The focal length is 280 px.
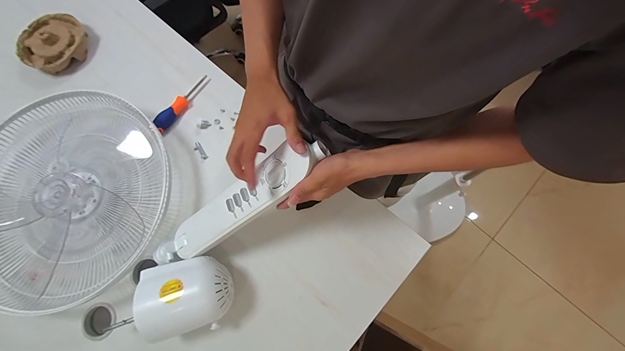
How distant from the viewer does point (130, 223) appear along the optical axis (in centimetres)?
58.6

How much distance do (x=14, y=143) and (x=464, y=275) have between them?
154.8 centimetres

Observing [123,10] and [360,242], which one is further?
[123,10]

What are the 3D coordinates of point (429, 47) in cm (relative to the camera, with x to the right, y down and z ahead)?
(9.9, -10.9, 24.1)

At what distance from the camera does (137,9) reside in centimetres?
126.0

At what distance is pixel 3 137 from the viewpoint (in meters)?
0.608

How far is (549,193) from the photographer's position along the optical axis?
1381 mm

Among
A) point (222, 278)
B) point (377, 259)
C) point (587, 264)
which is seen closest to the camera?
point (222, 278)

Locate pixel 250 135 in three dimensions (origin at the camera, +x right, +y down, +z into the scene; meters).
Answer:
(-0.087, -0.056, 0.397)

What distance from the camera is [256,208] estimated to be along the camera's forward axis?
467 millimetres

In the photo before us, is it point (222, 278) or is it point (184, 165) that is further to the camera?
point (184, 165)

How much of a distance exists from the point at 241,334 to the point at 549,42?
0.607 metres

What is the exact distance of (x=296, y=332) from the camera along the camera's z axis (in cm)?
55.5

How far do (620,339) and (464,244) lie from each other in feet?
2.404

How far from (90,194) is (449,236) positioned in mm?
1333

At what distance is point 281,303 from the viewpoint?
56.6 cm

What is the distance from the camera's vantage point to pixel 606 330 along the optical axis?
1.246m

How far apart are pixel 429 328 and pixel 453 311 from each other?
0.129 metres

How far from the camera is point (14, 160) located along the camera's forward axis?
633mm

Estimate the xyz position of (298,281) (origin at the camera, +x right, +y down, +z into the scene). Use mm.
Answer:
(-29, 216, 577)

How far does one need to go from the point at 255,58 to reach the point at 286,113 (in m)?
0.092

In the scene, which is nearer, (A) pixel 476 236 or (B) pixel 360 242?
(B) pixel 360 242

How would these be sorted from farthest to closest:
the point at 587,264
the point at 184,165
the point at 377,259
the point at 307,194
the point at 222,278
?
1. the point at 587,264
2. the point at 184,165
3. the point at 377,259
4. the point at 222,278
5. the point at 307,194
